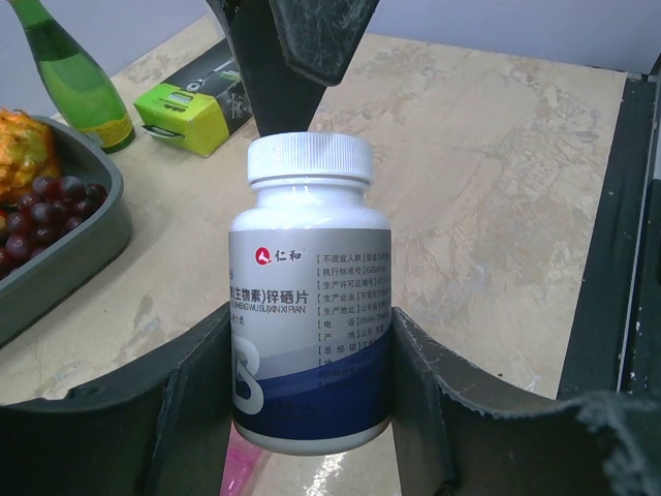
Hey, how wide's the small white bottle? 46 millimetres
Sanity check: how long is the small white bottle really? 86 millimetres
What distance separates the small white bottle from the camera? 104 millimetres
